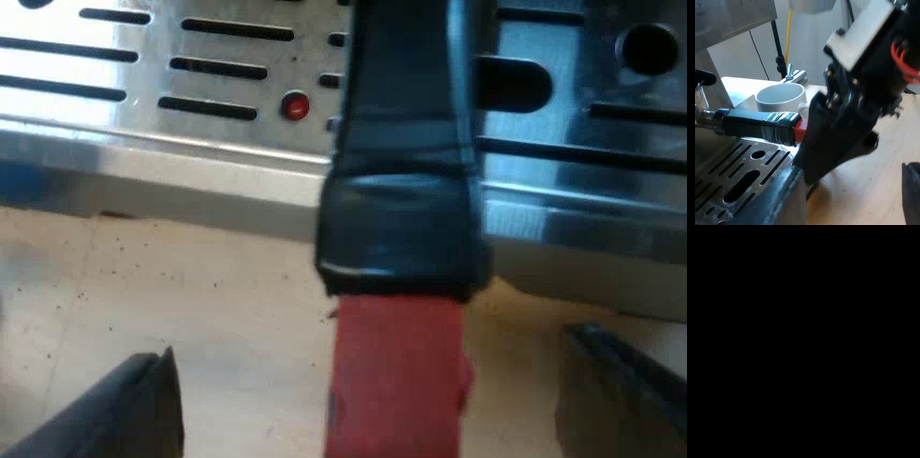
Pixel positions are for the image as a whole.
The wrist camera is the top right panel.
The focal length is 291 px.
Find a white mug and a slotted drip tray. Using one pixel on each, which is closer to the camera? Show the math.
White mug: at (780, 97), depth ≈ 51.3 cm
Slotted drip tray: at (739, 168), depth ≈ 37.6 cm
Compare the depths: 37.6 < 51.3
Closer: slotted drip tray
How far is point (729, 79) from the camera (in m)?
0.820
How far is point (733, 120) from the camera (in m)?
0.278
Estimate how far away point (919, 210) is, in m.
0.098
